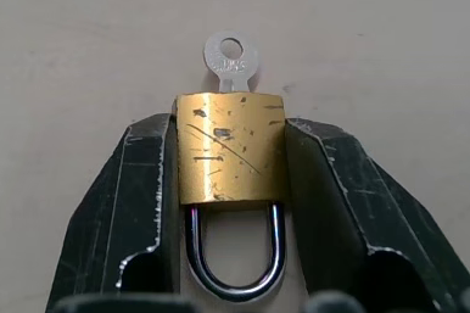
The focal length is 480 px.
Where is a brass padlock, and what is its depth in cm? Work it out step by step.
Location: (231, 128)
Edge pixels: (226, 32), (238, 301)
Apparent span = sqrt((238 - 226)**2 + (301 - 32)**2) = 269 px
Actual span ~ 5.8 cm
Depth = focal length * actual span / apparent span = 480 * 5.8 / 269 = 10.3 cm
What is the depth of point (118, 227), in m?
0.066
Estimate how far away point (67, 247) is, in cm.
6.4
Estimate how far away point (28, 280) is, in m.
0.091
